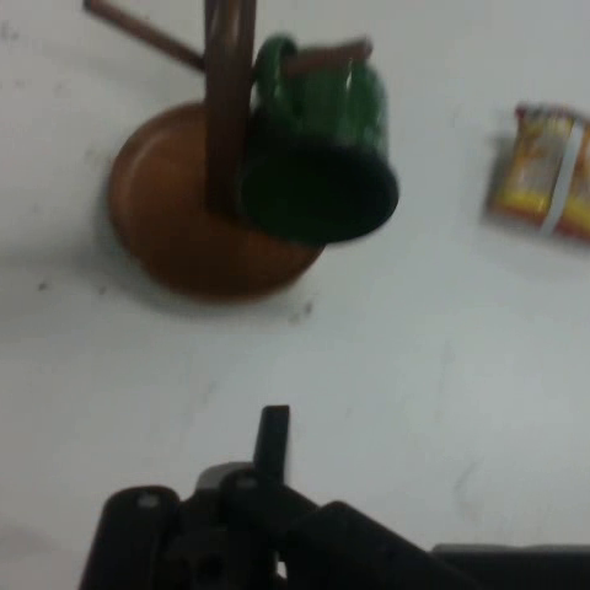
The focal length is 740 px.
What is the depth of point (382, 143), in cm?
40.1
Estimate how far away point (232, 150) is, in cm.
41.9
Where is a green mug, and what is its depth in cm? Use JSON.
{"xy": [316, 160], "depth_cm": 41.1}
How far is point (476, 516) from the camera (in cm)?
44.7
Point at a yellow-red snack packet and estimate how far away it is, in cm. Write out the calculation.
Pixel: (557, 172)
Edge pixels: (542, 231), (576, 111)
Apparent size = √((576 − 542)² + (231 − 111)²) = 125 px
Physical size ≈ 9.1 cm
Depth = focal length × physical size / apparent size = 740 × 9.1 / 125 = 53.9 cm
